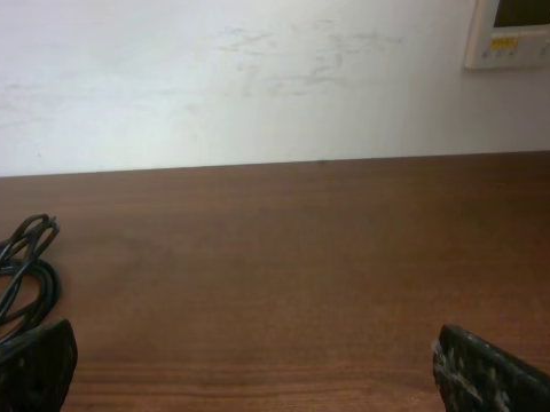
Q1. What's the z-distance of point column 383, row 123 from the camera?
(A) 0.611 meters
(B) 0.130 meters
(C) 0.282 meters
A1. A

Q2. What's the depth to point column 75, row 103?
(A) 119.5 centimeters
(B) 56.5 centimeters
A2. B

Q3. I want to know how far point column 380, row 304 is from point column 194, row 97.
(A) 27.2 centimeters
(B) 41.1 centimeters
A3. B

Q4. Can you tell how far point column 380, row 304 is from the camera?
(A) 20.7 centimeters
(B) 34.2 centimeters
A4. B

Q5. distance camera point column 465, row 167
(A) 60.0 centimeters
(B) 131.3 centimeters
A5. A

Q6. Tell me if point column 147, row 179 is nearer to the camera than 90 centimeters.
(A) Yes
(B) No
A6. A

